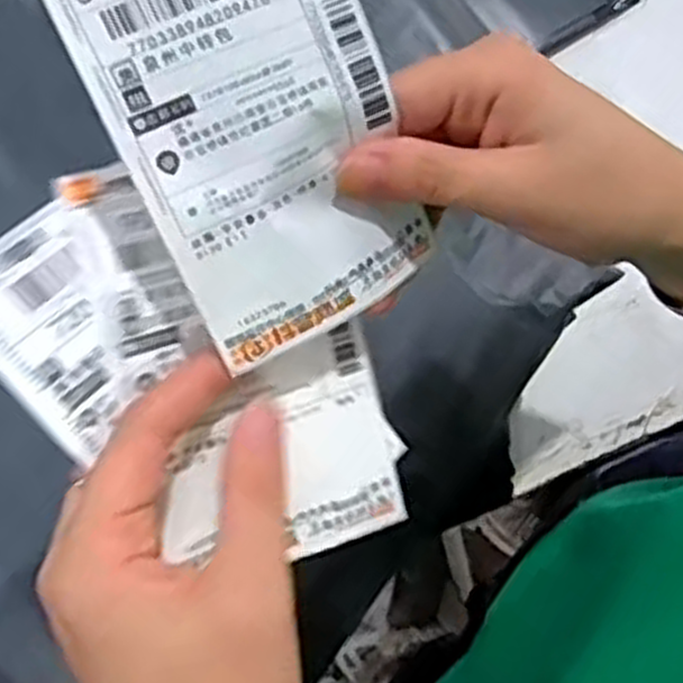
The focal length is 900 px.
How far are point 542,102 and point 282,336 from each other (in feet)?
0.337

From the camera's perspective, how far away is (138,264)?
0.893ft

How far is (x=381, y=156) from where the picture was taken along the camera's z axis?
0.839ft

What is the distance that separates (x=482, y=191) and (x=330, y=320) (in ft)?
0.195

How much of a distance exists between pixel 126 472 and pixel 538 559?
0.180 meters

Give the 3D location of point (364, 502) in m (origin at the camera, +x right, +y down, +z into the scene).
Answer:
(0.008, 0.050, 0.300)

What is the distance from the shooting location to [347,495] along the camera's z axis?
298 millimetres

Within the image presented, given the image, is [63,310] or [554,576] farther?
[554,576]

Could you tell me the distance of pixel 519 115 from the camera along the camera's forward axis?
25.4cm

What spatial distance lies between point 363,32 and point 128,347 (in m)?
0.114

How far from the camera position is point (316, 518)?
296mm

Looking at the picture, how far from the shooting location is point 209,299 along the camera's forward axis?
0.845ft

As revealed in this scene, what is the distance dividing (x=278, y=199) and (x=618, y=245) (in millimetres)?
105

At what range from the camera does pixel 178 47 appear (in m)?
0.233

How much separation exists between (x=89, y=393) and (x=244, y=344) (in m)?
0.045

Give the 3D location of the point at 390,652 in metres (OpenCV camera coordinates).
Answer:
(0.075, 0.427, 1.341)

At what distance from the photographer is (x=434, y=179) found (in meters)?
0.256

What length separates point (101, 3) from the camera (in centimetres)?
22.7

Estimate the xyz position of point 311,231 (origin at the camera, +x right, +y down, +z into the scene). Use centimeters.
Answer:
(-0.8, -3.2, 26.1)
